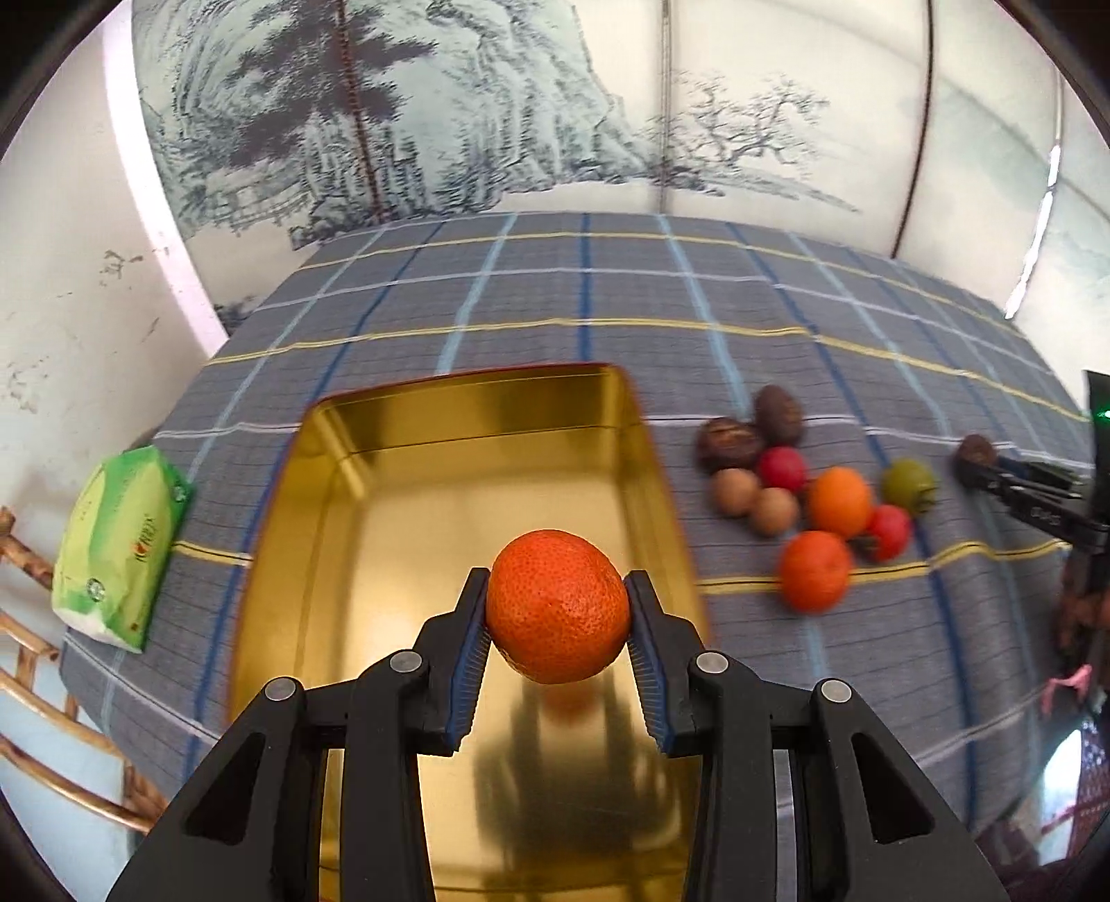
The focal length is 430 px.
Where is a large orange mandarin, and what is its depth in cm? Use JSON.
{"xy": [556, 599], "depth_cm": 9.4}
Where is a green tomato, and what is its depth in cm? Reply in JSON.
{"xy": [907, 486], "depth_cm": 18.4}
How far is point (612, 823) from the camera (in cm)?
12.3
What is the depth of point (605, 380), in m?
0.22
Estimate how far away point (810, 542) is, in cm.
16.5
